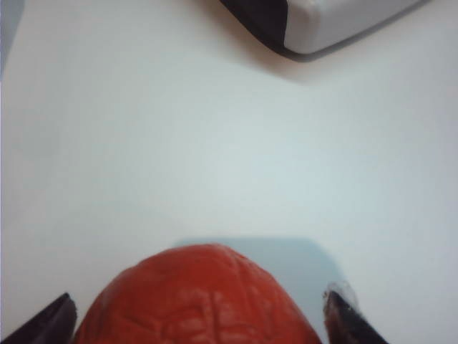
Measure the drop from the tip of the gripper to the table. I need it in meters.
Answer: around 0.051 meters
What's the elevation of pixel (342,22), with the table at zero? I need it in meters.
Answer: around 0.023 meters
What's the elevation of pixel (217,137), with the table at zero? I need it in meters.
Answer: around 0.000 meters
